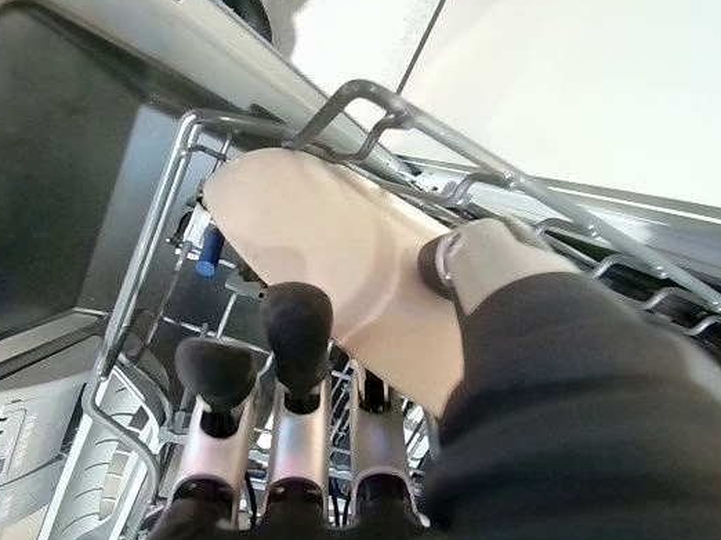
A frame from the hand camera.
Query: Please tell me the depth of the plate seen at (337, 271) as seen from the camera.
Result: 11.9 centimeters
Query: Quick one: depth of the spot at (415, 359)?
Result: 11.3 centimeters
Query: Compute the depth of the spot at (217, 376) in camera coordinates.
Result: 9.2 centimeters
